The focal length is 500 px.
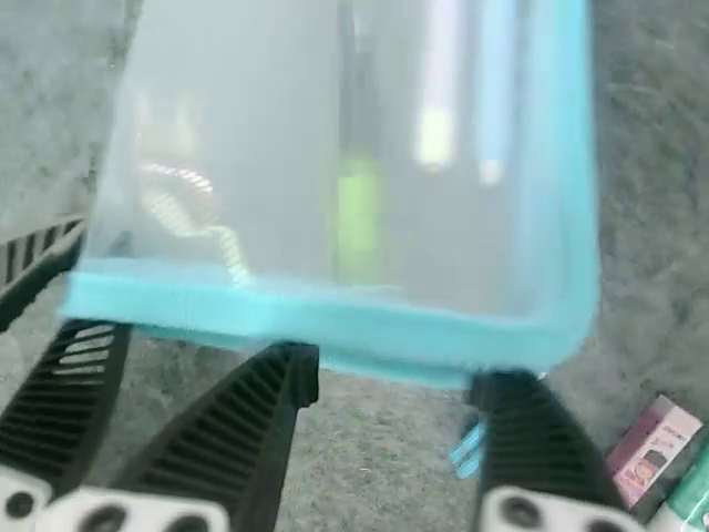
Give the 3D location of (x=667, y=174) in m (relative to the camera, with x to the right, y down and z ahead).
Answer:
(0.132, -0.040, 0.219)

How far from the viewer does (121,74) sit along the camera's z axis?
21.1 cm

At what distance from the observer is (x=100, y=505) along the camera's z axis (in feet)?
0.225

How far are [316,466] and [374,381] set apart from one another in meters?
0.056

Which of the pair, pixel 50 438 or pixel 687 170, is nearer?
pixel 50 438

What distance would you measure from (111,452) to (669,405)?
0.275 metres

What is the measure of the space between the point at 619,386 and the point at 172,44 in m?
0.254

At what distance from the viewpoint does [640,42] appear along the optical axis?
0.207 metres

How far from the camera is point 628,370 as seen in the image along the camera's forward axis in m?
0.241

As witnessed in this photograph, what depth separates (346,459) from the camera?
255 mm

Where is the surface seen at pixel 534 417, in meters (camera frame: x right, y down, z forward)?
(0.033, 0.030, 0.098)

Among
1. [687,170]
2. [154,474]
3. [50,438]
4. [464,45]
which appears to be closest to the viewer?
[154,474]

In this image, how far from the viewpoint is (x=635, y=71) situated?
0.689 ft

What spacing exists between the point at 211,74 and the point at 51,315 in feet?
0.453

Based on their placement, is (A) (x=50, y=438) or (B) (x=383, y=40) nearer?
(A) (x=50, y=438)

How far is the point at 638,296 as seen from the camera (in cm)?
23.2

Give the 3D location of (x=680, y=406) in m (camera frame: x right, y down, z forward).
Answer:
(0.154, 0.068, 0.245)

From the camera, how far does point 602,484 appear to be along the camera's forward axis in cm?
8.2

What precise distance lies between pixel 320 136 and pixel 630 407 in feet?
0.646

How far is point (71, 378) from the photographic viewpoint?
0.395ft

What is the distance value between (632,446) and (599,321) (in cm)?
6.3

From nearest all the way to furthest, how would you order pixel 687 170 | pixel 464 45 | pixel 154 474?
pixel 154 474
pixel 464 45
pixel 687 170

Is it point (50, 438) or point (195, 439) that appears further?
point (50, 438)
